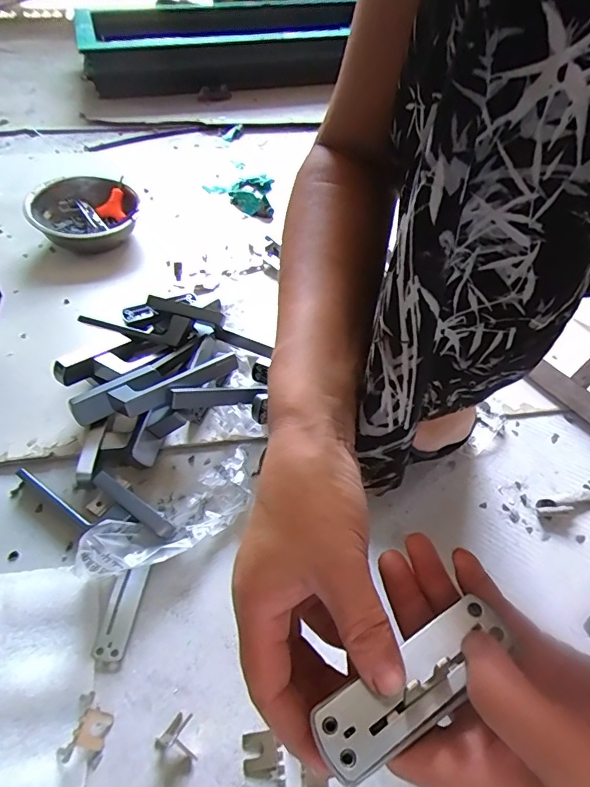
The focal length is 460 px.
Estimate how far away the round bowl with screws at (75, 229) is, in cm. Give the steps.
Edges: (22, 209), (138, 209)
Actual size ≈ 19.6 cm
Apparent size = 138 - 22 = 116 px
Depth = focal length · actual size / apparent size = 460 · 19.6 / 116 = 77.7 cm
